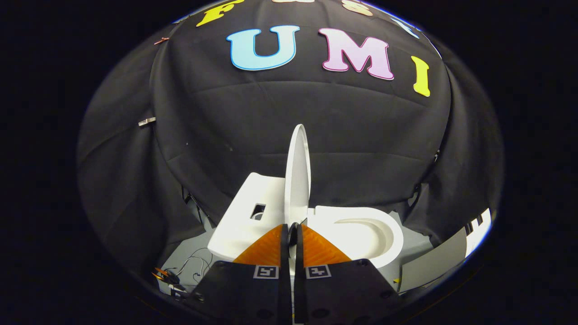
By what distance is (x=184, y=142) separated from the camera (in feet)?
2.275

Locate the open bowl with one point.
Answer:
(361, 230)

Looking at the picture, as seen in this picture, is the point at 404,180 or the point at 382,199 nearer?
the point at 404,180

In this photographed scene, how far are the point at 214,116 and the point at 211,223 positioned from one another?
0.980 meters

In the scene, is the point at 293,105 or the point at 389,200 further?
the point at 389,200

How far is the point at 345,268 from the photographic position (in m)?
0.063

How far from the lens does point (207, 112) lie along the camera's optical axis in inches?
23.91

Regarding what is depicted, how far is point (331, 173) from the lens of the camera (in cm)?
83.2

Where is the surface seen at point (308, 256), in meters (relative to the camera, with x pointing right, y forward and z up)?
(0.011, 0.087, -0.071)

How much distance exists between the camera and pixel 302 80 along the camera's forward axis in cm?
53.6

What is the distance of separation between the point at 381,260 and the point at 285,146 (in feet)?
2.449

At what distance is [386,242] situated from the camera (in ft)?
1.607

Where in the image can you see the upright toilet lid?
(296,176)

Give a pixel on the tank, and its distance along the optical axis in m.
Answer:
(253, 203), 0.455 m

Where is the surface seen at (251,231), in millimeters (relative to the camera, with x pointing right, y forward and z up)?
(-110, 355, -194)

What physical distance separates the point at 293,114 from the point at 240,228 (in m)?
0.568

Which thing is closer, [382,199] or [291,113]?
[291,113]

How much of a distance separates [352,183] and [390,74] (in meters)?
0.782

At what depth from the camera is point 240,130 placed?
0.679 m

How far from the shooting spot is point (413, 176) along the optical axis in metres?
0.840
